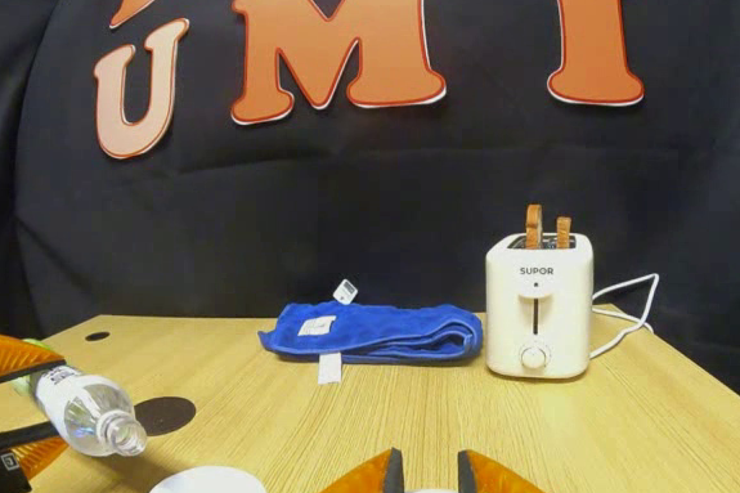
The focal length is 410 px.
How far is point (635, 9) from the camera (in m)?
0.447
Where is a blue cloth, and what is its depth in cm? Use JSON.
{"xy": [372, 332], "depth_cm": 56.9}
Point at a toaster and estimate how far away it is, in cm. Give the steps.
Location: (538, 305)
Opposite edges: (486, 291), (592, 294)
Apparent size = sqrt((592 - 486)**2 + (294 - 291)**2) = 106 px
Actual size ~ 11.8 cm
Distance = focal length * actual size / apparent size = 410 * 11.8 / 106 = 45.6 cm
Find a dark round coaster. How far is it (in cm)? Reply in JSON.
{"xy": [165, 415], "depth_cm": 38.0}
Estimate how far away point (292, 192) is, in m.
0.643
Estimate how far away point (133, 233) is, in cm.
68.8
